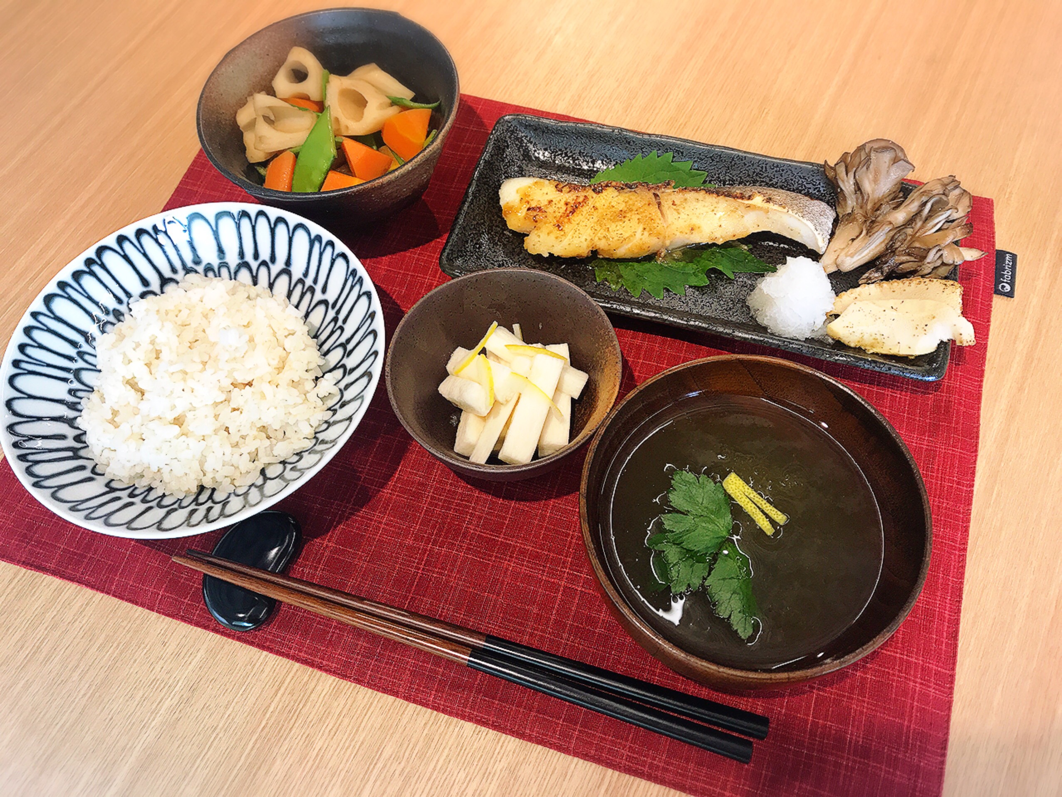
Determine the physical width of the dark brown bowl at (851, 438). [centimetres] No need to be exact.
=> 12
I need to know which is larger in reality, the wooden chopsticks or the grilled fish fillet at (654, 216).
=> wooden chopsticks
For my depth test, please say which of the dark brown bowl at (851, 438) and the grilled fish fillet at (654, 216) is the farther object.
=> grilled fish fillet
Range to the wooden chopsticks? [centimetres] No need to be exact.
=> 26
